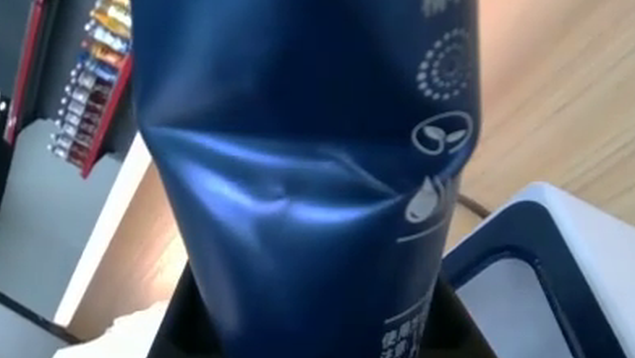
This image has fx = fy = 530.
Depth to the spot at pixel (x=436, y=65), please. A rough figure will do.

0.05 m.

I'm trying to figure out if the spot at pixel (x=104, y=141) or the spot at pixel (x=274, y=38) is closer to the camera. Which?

The spot at pixel (x=274, y=38).

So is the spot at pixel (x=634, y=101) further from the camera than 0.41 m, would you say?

No.

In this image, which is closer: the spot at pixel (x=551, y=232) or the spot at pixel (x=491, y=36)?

The spot at pixel (x=551, y=232).

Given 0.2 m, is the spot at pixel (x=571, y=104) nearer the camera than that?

No.

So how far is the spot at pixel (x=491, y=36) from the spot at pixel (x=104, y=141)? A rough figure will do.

1.97 m.

